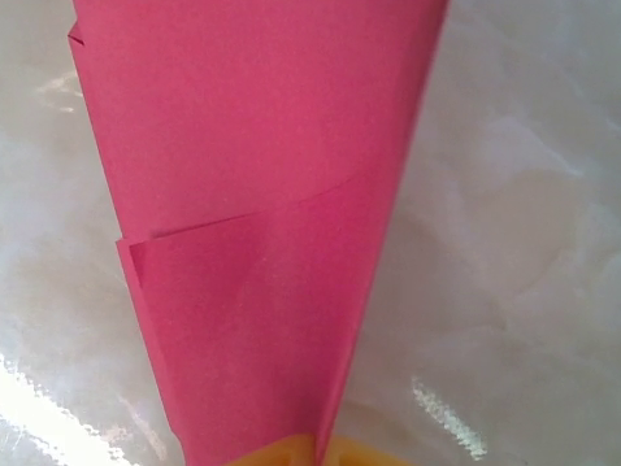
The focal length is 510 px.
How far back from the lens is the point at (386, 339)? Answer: Roughly 102 millimetres.
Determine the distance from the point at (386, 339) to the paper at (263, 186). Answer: Roughly 40 millimetres.
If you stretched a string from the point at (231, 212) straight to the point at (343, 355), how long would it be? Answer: Roughly 37 millimetres.
